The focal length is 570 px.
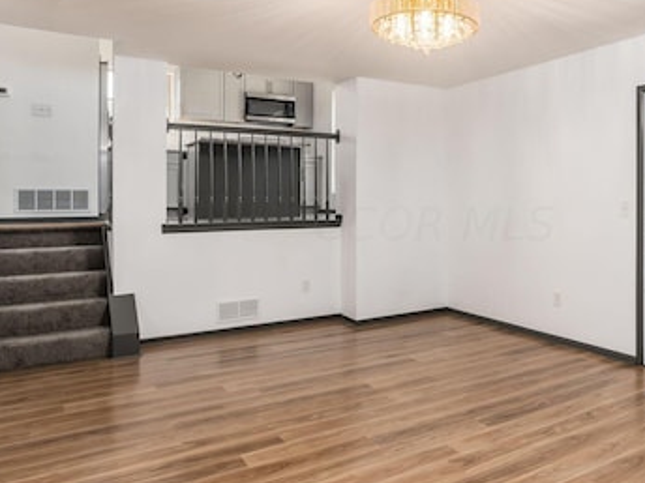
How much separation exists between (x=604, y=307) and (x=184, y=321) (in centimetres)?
367

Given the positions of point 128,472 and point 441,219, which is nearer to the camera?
point 128,472

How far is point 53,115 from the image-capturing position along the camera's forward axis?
6928 millimetres

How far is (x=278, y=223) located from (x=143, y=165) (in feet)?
4.30

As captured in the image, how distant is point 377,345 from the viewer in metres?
5.02

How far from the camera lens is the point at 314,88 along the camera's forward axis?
8537mm

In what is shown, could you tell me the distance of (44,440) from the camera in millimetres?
3383

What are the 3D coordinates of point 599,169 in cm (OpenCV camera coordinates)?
(222, -58, 427)

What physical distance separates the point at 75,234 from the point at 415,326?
3.30 meters

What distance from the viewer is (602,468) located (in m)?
2.54

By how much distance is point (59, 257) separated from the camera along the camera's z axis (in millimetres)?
5578

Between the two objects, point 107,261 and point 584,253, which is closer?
point 584,253

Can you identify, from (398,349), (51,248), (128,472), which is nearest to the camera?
(128,472)

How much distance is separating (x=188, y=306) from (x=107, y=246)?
2.94 ft

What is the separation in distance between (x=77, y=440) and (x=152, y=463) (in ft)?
1.88

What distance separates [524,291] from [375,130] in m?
2.21

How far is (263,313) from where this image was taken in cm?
585

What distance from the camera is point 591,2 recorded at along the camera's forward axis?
3.23m

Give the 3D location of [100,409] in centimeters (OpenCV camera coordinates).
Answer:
(-129, 101, 383)

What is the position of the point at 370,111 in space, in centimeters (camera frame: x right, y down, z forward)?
(51, -133, 583)

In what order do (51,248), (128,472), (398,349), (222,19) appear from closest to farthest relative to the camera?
(128,472) < (222,19) < (398,349) < (51,248)

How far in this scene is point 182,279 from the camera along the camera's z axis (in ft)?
18.1

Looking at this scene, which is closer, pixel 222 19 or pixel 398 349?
pixel 222 19
